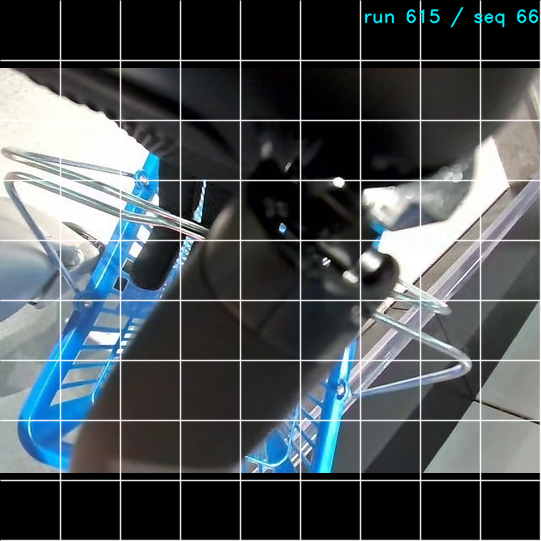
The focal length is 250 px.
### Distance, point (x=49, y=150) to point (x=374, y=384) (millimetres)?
811

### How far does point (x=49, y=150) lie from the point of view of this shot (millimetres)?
465

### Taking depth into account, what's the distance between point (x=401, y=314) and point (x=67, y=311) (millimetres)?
731

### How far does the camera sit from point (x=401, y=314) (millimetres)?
654

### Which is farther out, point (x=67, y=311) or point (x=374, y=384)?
point (x=374, y=384)

